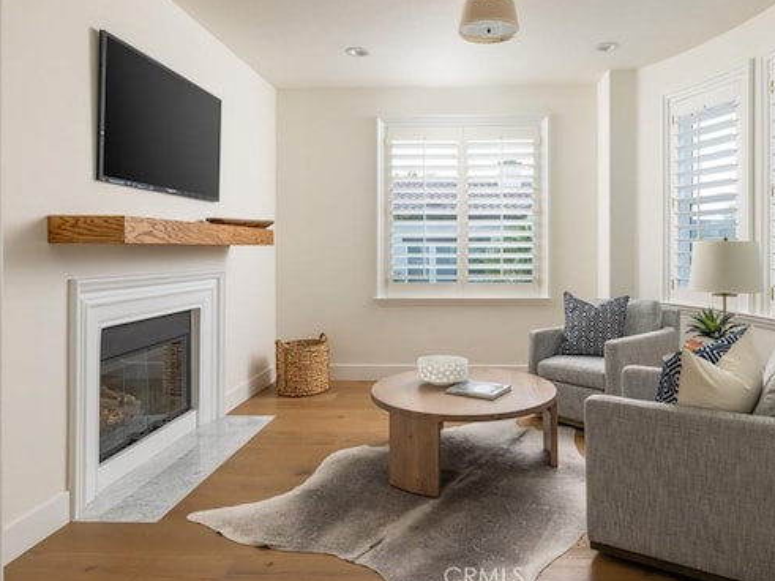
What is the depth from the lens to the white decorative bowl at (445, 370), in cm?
306.8
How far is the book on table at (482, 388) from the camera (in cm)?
292.4
